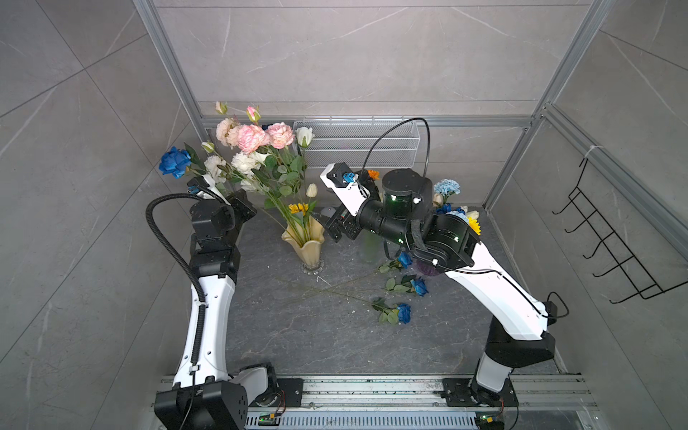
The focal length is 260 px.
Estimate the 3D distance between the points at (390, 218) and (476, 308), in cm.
70.7
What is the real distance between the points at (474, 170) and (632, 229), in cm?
56.4
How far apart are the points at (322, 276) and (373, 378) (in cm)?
38.5
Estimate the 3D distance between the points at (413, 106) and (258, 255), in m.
0.81
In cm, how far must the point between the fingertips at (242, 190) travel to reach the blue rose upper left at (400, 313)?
61.5
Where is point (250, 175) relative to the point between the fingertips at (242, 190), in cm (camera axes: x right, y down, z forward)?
0.0, -4.9, 5.3
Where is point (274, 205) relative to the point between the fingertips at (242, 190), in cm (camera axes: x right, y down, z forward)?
5.5, 3.2, 10.2
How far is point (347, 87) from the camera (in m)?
0.86
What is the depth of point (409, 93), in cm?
87.0
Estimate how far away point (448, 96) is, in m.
0.88
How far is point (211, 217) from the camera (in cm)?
49.3
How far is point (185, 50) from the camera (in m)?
0.78
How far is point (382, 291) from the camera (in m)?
0.96
